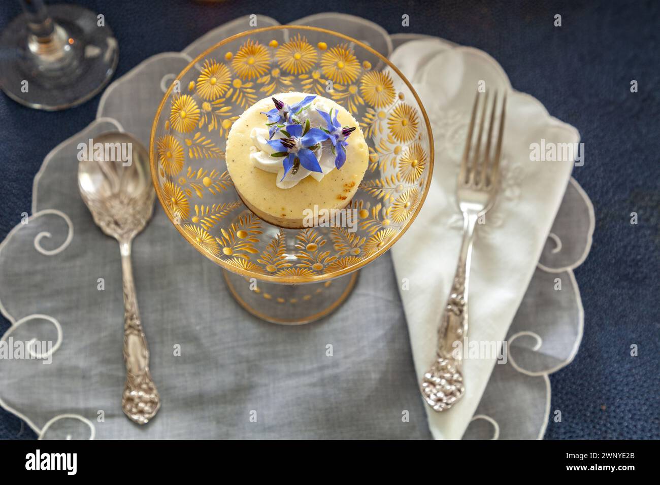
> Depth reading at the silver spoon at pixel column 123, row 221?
562 mm
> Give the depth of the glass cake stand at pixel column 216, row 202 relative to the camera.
517 mm
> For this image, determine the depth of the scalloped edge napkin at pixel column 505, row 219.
568 mm
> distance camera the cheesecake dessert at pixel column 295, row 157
487 mm
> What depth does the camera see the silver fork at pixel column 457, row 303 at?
551 mm
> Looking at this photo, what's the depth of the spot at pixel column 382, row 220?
514 mm
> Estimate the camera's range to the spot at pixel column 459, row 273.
554 mm
